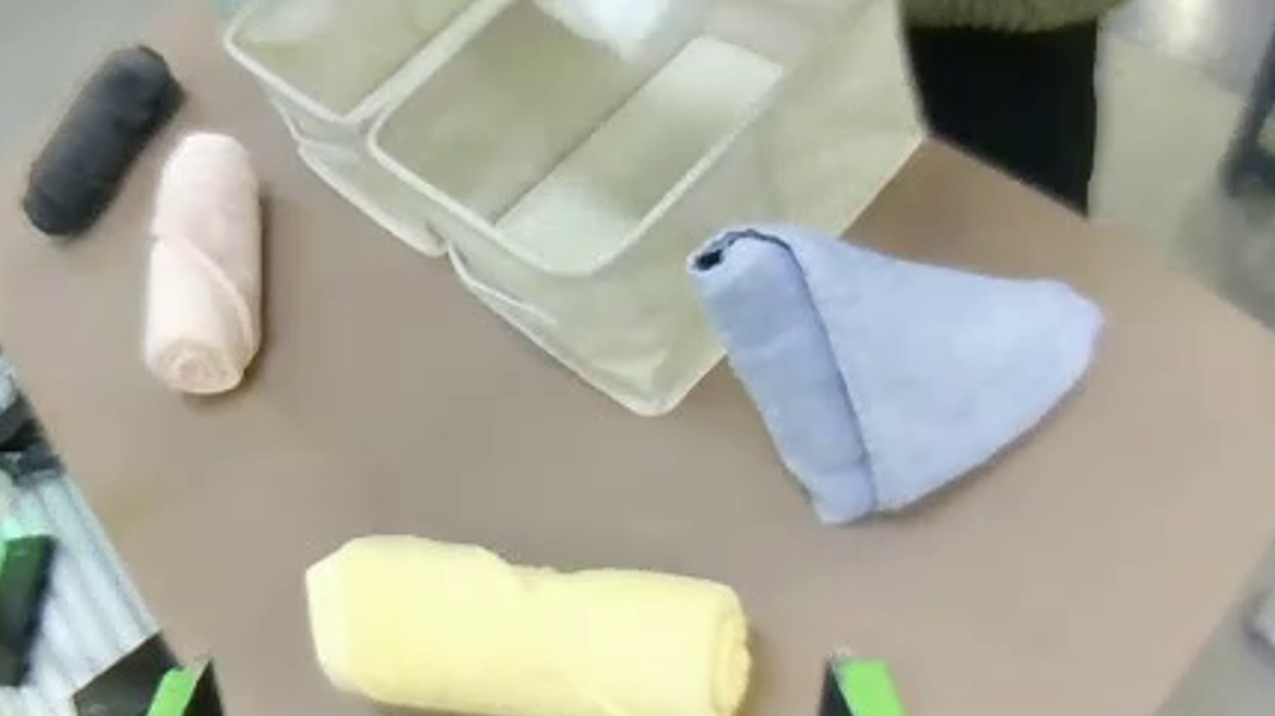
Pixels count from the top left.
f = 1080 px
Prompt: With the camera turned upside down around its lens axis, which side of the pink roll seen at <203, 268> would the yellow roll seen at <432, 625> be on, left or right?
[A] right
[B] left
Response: B

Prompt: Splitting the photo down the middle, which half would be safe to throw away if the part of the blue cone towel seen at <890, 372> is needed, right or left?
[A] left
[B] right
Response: A

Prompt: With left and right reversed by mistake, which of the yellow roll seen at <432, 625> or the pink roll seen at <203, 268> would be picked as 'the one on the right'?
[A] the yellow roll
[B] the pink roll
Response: B

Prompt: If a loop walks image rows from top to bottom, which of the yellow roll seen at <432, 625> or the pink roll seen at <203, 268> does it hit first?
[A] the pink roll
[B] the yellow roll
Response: A

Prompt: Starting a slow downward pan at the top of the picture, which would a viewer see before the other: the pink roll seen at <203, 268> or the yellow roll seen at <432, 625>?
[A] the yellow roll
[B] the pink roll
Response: B

